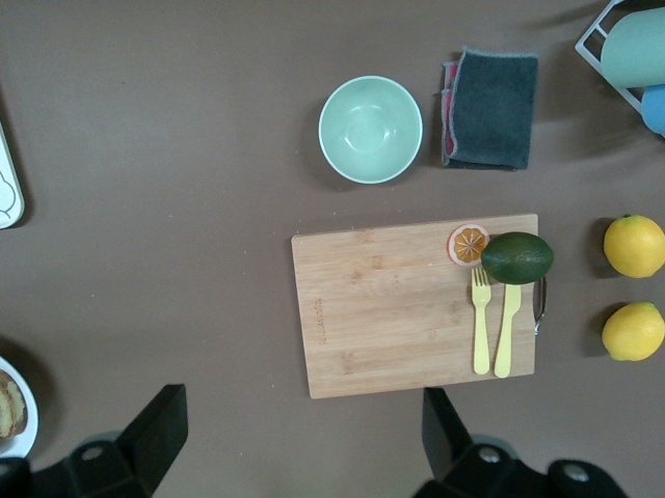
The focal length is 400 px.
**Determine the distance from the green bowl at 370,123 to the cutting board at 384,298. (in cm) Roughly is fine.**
23 centimeters

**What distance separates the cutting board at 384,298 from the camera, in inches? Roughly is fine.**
21 inches

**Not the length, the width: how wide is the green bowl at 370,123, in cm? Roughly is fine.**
12 centimeters

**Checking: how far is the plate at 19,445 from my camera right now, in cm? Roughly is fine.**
56 centimeters

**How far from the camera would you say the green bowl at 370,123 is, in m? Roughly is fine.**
0.50 meters

